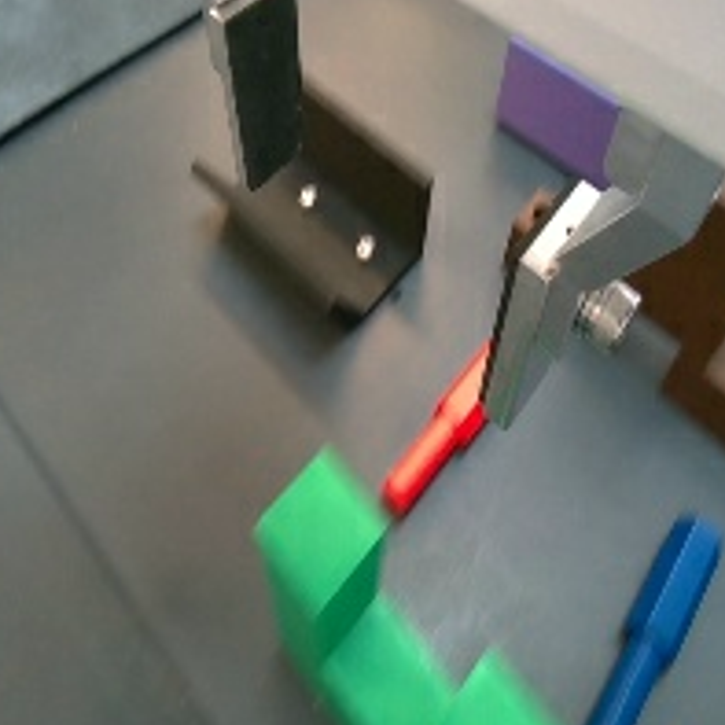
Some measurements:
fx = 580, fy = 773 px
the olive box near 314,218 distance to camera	0.38 m
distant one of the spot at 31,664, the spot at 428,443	the spot at 428,443
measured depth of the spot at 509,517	0.29 m
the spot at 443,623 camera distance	0.27 m
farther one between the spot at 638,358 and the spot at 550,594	the spot at 638,358
